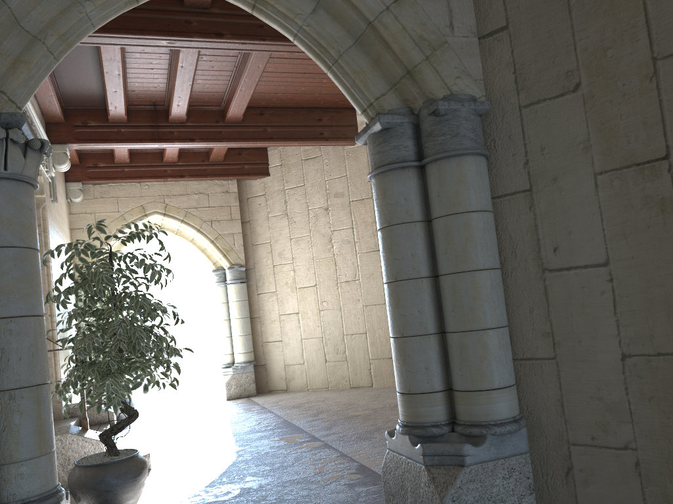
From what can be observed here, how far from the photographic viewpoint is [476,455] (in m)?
2.19

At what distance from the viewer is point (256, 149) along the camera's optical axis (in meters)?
7.93

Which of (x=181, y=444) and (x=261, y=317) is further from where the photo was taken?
(x=261, y=317)

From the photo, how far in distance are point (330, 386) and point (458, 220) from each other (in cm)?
552

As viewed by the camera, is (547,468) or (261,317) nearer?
(547,468)

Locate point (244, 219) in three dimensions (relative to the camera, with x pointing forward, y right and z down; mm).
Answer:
(8137, -1291, -834)

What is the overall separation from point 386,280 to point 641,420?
3.54 feet

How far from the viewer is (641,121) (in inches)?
81.2

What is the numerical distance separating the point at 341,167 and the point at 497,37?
202 inches

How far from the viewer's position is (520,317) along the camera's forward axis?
239 centimetres

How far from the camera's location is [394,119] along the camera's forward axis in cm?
239

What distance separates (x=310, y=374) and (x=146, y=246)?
3600 mm

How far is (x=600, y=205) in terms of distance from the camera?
7.10ft

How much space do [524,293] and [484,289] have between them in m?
0.22

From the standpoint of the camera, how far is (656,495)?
2065 mm

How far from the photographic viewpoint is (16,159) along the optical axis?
6.40ft

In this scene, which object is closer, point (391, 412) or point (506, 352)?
point (506, 352)

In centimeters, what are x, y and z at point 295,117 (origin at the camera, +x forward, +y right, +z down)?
(657, -46, -183)

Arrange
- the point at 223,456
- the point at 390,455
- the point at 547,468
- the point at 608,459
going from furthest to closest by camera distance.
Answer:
1. the point at 223,456
2. the point at 390,455
3. the point at 547,468
4. the point at 608,459

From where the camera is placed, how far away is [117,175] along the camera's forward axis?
7331 millimetres

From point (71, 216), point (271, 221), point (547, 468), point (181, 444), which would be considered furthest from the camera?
point (271, 221)

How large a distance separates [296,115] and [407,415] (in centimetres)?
489

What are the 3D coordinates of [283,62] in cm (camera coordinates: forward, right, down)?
(541, -49, -201)
